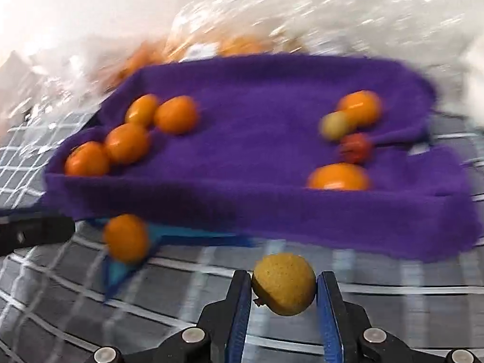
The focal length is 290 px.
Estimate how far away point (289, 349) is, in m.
0.14
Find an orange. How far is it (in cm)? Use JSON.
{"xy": [125, 235], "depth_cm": 17.1}
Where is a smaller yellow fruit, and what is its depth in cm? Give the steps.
Location: (334, 125)
Edge pixels: (320, 133), (349, 119)
Apparent size = sqrt((349 - 320)^2 + (133 - 119)^2) = 32 px
Actual size: about 2.7 cm
Depth = focal length * actual size / apparent size = 290 * 2.7 / 32 = 24.5 cm
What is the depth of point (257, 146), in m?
0.24
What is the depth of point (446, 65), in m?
0.32
